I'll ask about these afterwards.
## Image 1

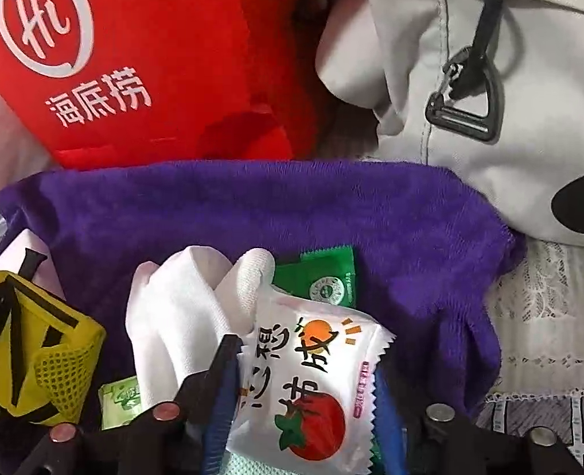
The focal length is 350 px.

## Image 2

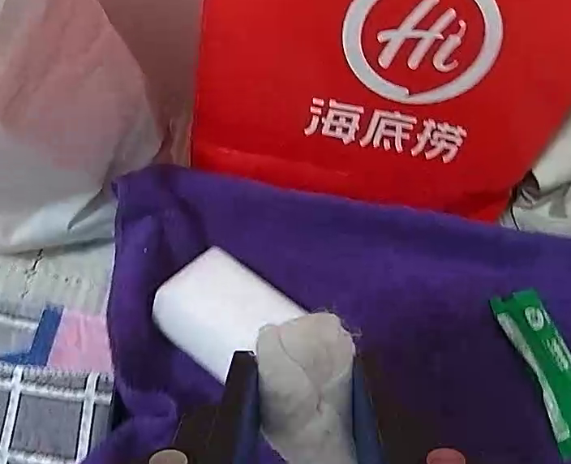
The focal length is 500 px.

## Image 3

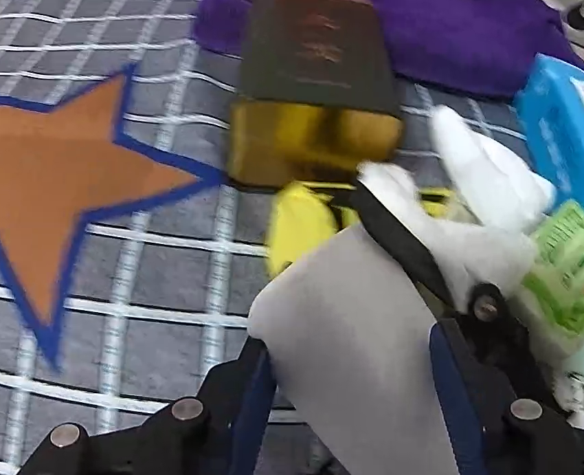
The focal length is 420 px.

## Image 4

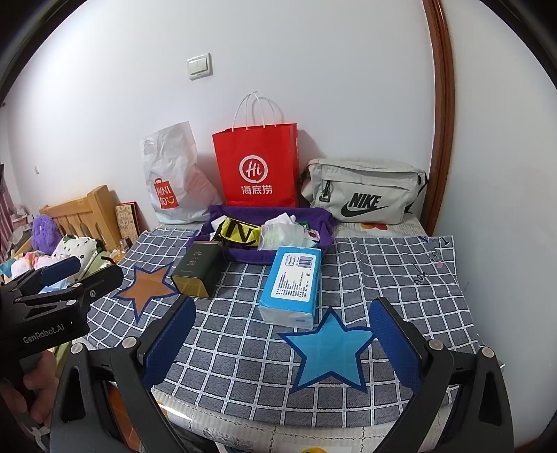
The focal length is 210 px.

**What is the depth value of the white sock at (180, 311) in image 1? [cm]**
11.9 centimetres

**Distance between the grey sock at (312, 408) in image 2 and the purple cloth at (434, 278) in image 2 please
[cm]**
24.7 centimetres

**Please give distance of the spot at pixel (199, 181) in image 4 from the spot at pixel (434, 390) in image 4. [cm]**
67.5 centimetres

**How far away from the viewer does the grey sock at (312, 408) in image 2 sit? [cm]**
10.4 centimetres

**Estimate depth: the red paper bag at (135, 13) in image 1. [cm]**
12.7 centimetres

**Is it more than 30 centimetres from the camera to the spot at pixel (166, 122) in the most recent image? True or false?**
true

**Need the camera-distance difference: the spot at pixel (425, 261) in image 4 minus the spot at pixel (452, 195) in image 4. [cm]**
-8.8 centimetres

